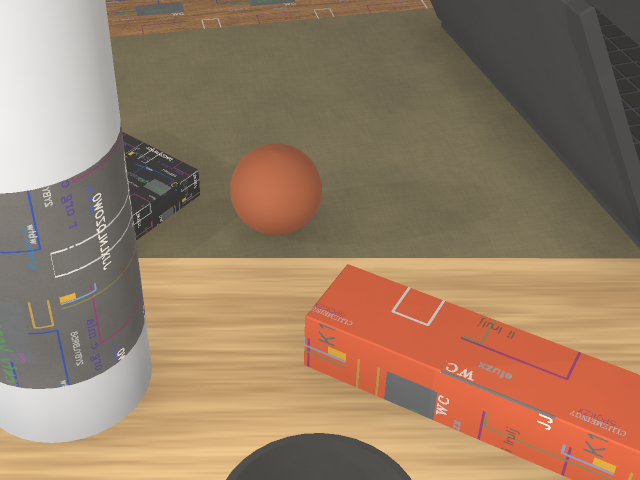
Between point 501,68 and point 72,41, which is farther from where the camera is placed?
point 501,68

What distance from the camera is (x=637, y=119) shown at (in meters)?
0.698

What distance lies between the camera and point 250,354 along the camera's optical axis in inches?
21.09

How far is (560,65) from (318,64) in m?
0.269

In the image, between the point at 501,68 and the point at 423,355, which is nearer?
the point at 423,355

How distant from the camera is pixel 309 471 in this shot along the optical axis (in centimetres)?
38.7

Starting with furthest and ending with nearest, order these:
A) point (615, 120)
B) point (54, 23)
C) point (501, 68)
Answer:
1. point (501, 68)
2. point (615, 120)
3. point (54, 23)

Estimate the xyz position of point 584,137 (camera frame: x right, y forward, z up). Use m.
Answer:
(0.156, 0.584, 0.060)

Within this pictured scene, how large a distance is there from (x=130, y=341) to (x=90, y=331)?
32 millimetres

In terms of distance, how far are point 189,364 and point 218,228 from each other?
0.115 metres

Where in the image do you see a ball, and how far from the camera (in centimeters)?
(276,189), 57.5 centimeters

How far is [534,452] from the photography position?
0.479 m

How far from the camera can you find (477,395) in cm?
47.6

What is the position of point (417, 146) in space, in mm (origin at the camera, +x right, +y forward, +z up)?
(68, 690, 65)

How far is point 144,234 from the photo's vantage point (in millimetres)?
608

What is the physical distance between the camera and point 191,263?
1.937ft

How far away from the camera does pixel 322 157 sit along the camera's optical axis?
2.222 feet

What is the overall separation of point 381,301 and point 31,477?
7.59 inches
